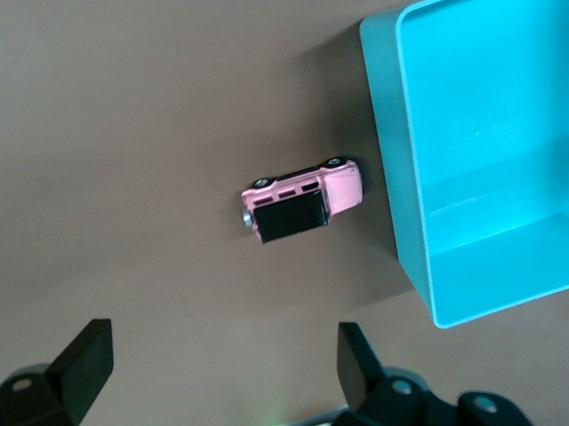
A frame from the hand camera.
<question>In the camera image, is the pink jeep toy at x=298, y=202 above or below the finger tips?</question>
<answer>above</answer>
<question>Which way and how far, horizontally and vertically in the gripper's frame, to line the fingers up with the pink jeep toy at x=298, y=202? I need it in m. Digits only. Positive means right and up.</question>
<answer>(+0.058, +0.021)</answer>
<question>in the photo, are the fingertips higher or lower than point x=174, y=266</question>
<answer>lower</answer>
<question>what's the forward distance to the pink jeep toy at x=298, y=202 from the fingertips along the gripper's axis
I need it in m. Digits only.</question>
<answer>0.226</answer>
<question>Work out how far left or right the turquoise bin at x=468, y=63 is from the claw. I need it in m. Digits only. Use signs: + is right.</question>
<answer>+0.235</answer>
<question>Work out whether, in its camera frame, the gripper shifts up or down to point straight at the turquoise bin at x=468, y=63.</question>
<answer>up</answer>
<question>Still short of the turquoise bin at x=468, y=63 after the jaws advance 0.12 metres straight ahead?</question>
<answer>yes</answer>
